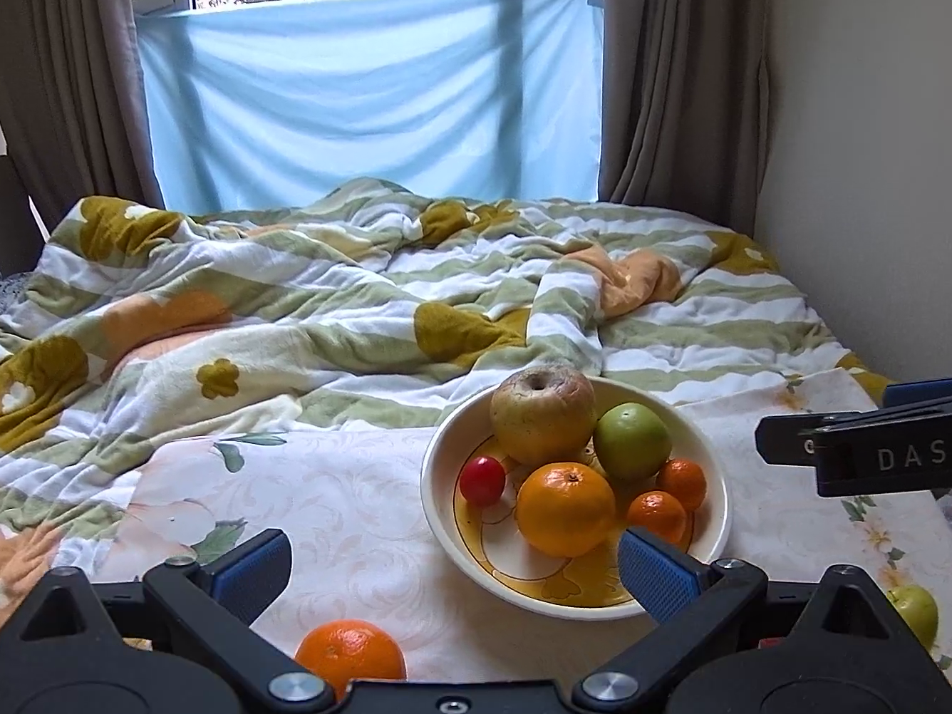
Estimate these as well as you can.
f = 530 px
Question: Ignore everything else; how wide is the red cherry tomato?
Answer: About 1.1 in.

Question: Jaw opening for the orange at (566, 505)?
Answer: About 2.2 in.

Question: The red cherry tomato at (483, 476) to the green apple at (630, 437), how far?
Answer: About 3.7 in.

